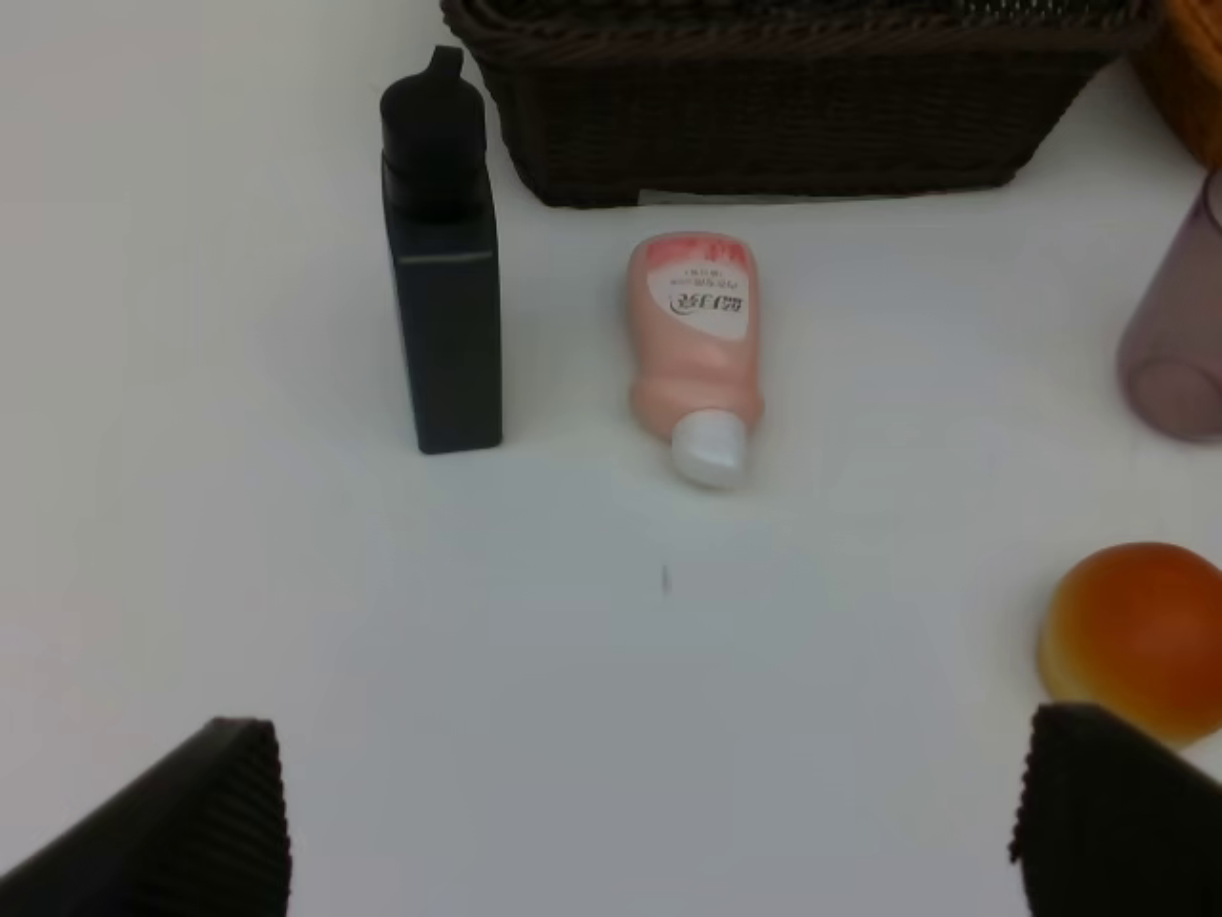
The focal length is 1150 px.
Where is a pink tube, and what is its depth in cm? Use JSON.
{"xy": [692, 344], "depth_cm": 44.7}
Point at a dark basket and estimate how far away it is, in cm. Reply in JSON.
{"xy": [766, 115], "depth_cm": 49.1}
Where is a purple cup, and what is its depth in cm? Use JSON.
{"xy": [1173, 323], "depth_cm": 45.2}
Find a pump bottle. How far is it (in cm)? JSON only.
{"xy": [443, 285], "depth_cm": 37.5}
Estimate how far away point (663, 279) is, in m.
0.469
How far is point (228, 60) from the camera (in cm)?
57.0
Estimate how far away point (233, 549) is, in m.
0.417
